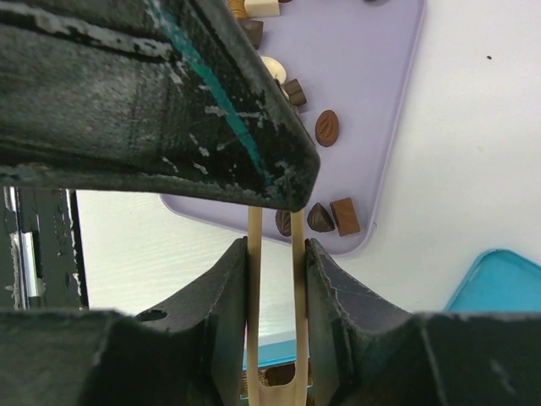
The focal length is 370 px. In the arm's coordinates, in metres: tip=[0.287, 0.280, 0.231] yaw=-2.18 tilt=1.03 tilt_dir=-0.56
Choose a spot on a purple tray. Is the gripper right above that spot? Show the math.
Purple tray: at (341, 42)
Where the gripper would land: (295, 252)
Gap right in the image ≈ 0.050 m
Gap up in the image ≈ 0.220 m
Image right, in the arm's axes = (cos(yaw), sin(yaw)) = (cos(-2.18), sin(-2.18)) = (-0.572, -0.820)
Image up, in the arm's axes = (-sin(yaw), cos(yaw)) = (0.820, -0.572)
Move = gap right * image right + gap up * image up = 0.050 * (-0.572, -0.820) + 0.220 * (0.820, -0.572) = (0.152, -0.167) m
New position = tip + move = (0.287, 0.280) + (0.152, -0.167) = (0.439, 0.113) m
Length of the move = sqrt(0.152^2 + (-0.167)^2) = 0.226 m
Lined up (within 0.02 m)? 0.226 >= 0.02, so no
